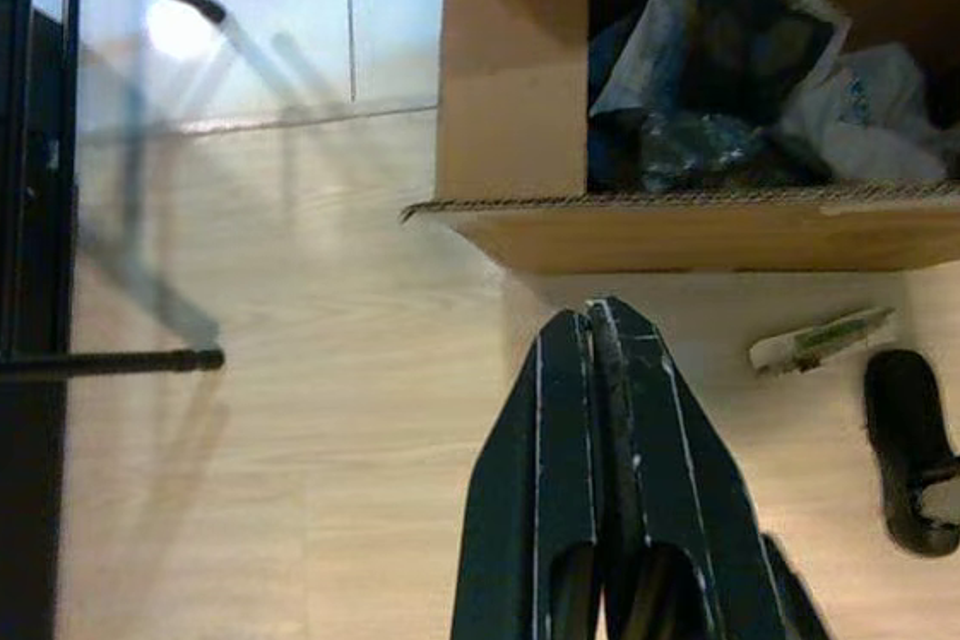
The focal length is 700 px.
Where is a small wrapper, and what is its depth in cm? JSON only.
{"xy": [822, 339], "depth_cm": 65.2}
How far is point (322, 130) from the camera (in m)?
0.727
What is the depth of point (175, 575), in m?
0.682
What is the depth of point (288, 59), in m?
0.739
